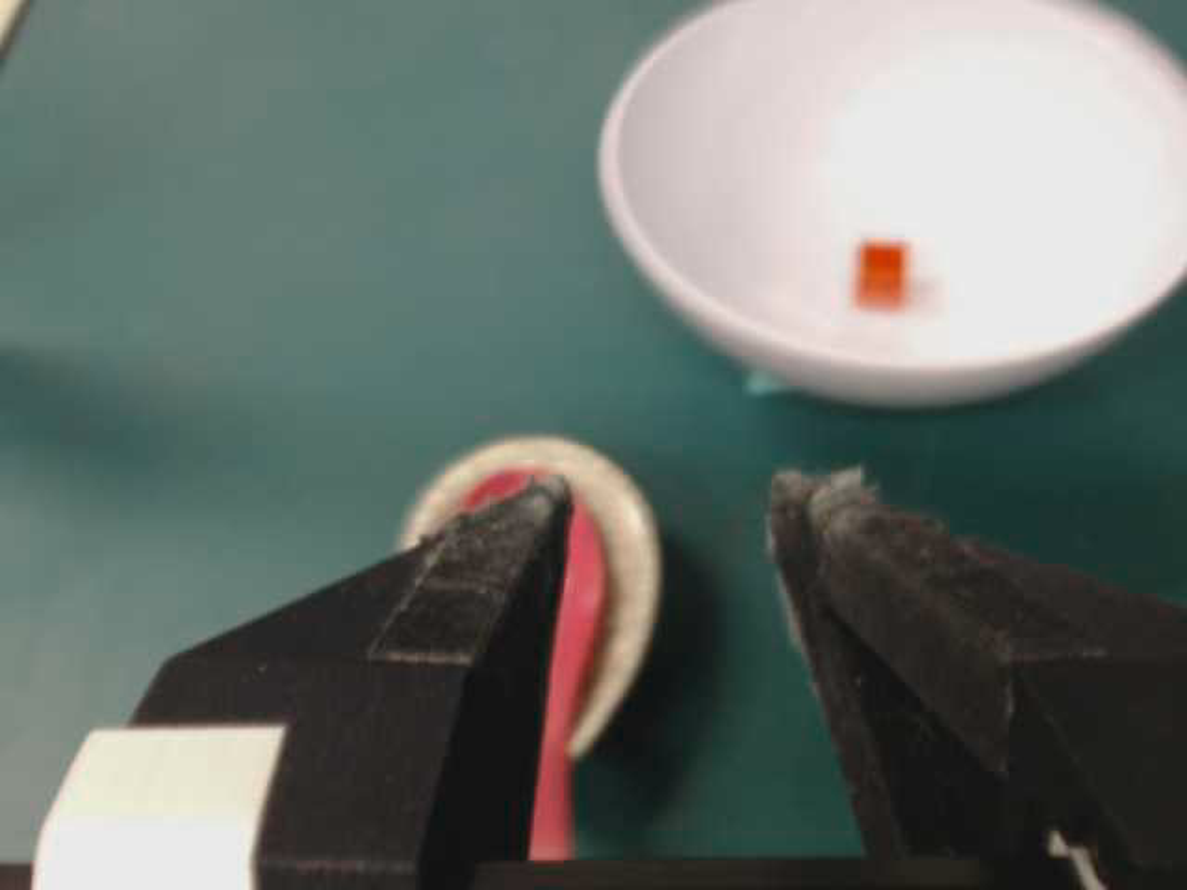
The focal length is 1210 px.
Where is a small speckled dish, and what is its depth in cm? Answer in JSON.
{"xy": [631, 559], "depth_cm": 29.3}
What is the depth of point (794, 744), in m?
0.285
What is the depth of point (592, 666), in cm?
28.5
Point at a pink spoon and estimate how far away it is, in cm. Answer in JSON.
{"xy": [577, 612], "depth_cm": 29.1}
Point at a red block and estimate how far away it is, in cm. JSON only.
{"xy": [881, 273], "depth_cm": 34.1}
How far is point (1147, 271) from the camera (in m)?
0.298
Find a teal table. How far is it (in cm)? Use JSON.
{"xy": [258, 243], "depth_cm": 40.4}
